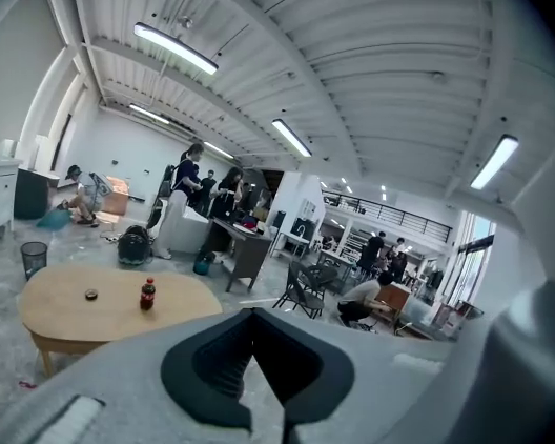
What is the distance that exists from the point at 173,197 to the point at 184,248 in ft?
3.178

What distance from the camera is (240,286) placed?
2.027m

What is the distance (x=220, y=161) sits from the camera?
4.891 metres

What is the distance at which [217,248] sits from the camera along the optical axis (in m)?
2.298

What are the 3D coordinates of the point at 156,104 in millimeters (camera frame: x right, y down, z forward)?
(-2909, -3050, 2797)

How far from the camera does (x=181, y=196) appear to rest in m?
1.747

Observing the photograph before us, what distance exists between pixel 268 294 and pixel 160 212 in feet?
6.063

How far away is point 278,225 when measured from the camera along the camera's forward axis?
5.032 metres

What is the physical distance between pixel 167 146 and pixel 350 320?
6100 mm

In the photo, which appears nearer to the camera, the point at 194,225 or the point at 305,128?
the point at 194,225

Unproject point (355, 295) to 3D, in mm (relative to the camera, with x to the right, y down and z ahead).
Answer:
(1100, 982, 1987)

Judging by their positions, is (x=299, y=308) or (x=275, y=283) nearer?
(x=299, y=308)

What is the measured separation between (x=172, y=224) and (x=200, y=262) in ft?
2.013

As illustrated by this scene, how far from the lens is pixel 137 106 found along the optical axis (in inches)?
101.86

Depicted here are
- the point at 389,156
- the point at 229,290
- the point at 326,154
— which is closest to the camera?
the point at 229,290

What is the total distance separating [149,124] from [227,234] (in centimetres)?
425.9

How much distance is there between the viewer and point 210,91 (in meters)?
2.337

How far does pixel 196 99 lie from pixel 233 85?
1240 mm

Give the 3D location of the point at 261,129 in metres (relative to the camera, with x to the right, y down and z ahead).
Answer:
(-0.330, -2.140, 3.414)

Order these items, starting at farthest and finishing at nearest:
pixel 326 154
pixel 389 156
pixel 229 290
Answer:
pixel 326 154
pixel 389 156
pixel 229 290

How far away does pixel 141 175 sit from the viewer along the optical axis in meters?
3.600

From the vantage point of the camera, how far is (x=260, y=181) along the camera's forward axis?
6.073 m

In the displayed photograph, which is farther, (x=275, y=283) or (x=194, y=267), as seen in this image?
(x=275, y=283)
